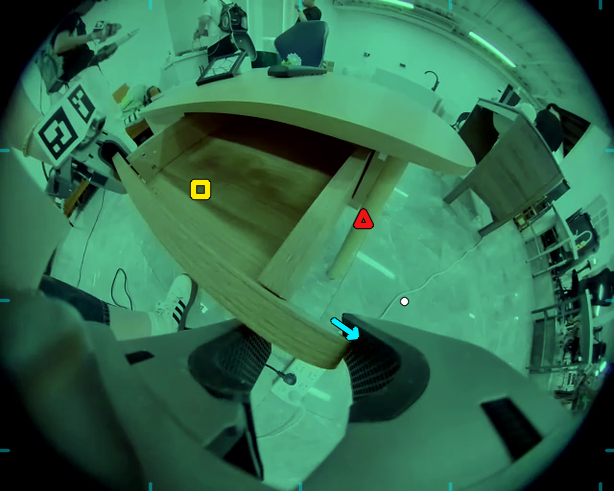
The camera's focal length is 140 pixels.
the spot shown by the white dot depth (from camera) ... 46.6 centimeters.
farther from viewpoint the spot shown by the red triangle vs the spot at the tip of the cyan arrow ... The spot shown by the red triangle.
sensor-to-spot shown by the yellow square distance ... 14.2 centimeters.
